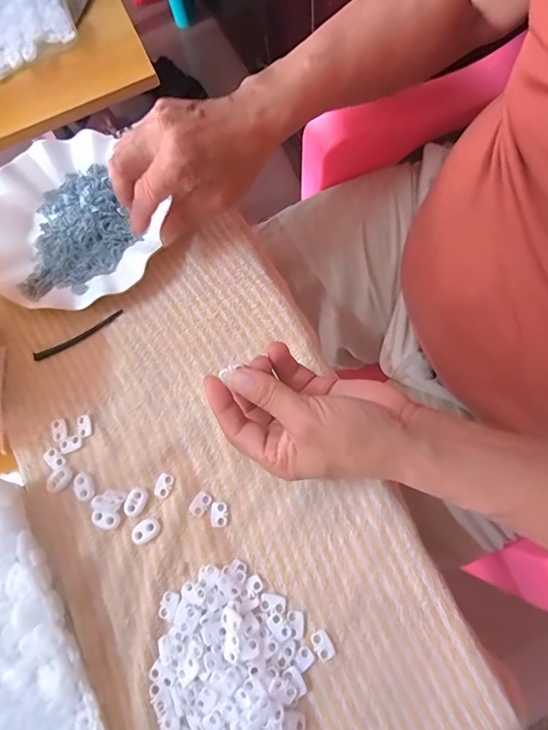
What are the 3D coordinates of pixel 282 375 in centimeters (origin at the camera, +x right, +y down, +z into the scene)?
(0.6, 0.8, 30.7)

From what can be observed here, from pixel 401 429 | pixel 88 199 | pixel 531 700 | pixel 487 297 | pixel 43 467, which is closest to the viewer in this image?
pixel 401 429

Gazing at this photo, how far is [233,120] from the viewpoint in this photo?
328 millimetres

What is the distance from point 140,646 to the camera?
30.5 cm

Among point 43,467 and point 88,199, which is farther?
point 88,199

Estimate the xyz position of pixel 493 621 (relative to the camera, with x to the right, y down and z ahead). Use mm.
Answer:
(384, 448, 743)

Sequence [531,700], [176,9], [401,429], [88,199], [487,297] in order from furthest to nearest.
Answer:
[176,9] → [531,700] → [88,199] → [487,297] → [401,429]

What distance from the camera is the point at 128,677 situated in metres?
0.30

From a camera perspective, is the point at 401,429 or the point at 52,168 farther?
the point at 52,168

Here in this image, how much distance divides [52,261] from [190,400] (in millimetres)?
186

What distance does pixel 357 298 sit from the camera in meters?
0.45

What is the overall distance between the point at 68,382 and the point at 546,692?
2.820 ft

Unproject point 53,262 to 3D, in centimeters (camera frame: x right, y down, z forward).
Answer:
(-20.2, -9.4, 38.9)

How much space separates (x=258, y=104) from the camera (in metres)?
0.34

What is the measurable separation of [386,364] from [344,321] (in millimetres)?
70

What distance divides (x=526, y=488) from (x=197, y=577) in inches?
9.17

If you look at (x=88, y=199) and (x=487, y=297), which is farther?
(x=88, y=199)

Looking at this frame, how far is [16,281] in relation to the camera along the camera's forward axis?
0.39 meters

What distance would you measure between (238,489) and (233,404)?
8.3cm

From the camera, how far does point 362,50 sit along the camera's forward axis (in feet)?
1.13

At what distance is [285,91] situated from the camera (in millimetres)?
336

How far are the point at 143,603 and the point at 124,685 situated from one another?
0.05 metres

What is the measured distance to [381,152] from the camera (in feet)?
1.49
